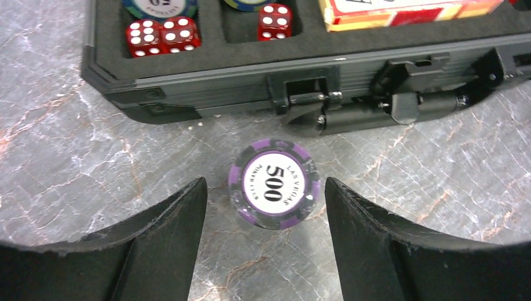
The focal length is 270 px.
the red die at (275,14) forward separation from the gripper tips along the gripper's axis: 2.7 inches
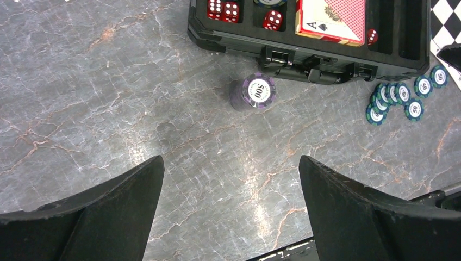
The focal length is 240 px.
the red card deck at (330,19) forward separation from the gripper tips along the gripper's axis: 7.7 inches
